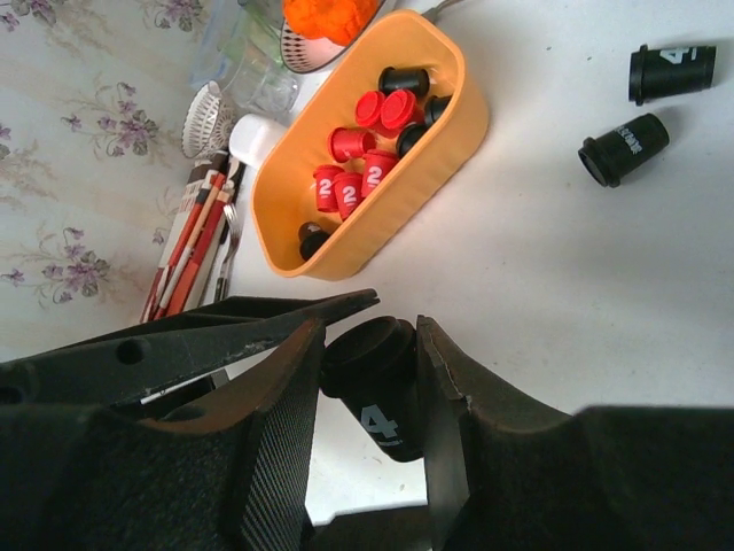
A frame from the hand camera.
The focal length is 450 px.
[INFO] lens-to-point <177, 24> distance: 27.8 inches
[INFO] camera range to point <48, 74>: 24.0 inches
[INFO] point <371, 235> camera depth: 15.3 inches
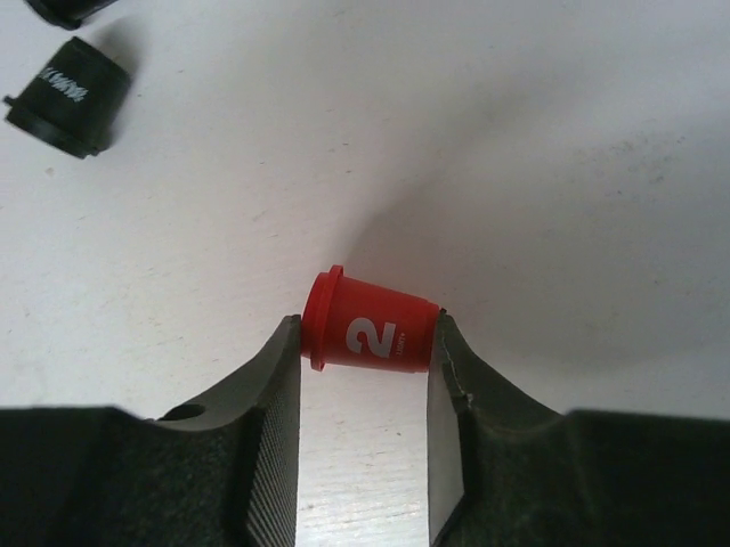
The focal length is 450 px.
[INFO] lens-to-point <18, 374> distance: 8.6 inches
[INFO] camera range to point <58, 344>: 8.3 inches
[INFO] point <349, 268> camera depth: 6.9 inches
